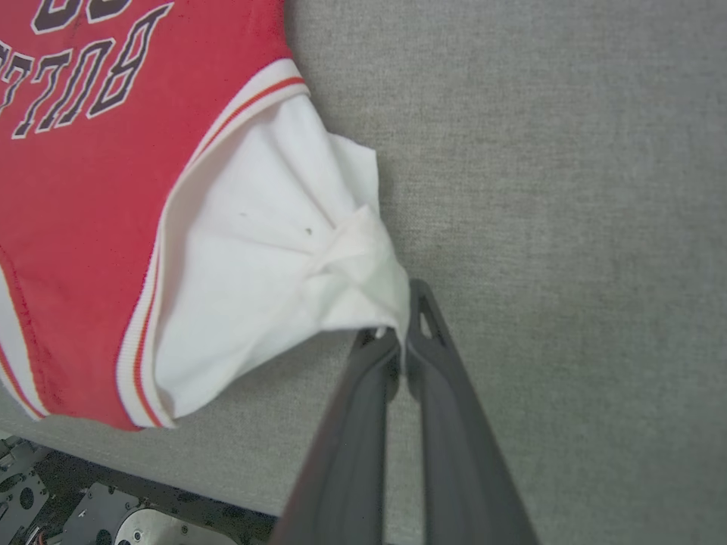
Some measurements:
Point column 585, row 73 is at a depth of 13.7cm.
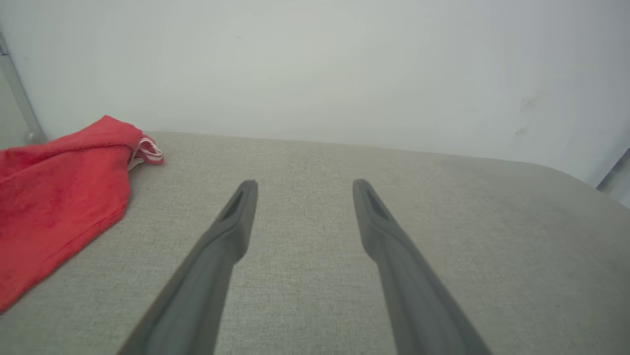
Point column 125, row 84 is at a depth of 56.3cm.
